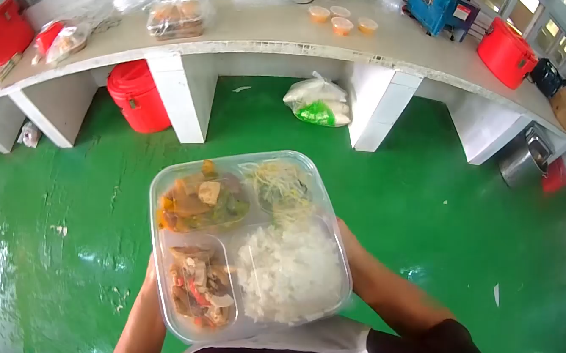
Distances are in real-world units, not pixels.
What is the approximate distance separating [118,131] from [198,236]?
174.8 cm

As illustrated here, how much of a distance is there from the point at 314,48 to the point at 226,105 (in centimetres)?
96.8

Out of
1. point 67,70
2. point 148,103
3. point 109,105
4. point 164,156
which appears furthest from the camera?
point 109,105

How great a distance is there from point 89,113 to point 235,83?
1.281 m

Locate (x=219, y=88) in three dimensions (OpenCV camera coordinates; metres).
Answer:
(-0.472, -0.681, 1.875)

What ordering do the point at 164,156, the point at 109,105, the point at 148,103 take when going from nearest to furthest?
the point at 148,103 < the point at 164,156 < the point at 109,105

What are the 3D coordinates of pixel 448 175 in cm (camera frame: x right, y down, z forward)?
(142.3, -3.2, 189.6)

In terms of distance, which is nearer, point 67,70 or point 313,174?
point 313,174

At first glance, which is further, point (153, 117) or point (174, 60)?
point (153, 117)

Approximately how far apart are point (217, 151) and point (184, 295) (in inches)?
53.59

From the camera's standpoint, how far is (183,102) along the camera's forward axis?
3.944 feet

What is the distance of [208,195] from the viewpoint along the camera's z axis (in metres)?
0.322

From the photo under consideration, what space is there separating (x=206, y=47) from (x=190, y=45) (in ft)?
0.228

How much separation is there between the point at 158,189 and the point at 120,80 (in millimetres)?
1380

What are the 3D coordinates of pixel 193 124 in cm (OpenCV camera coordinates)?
(-49.2, -29.5, 137.0)

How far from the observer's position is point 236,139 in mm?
1606

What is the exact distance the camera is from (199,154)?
153.2 centimetres

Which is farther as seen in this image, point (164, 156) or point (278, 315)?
point (164, 156)

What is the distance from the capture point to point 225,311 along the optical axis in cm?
27.0

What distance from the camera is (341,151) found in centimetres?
174.9

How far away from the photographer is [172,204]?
0.305 m

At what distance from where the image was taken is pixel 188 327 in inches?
10.36

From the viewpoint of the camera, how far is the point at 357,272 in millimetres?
333
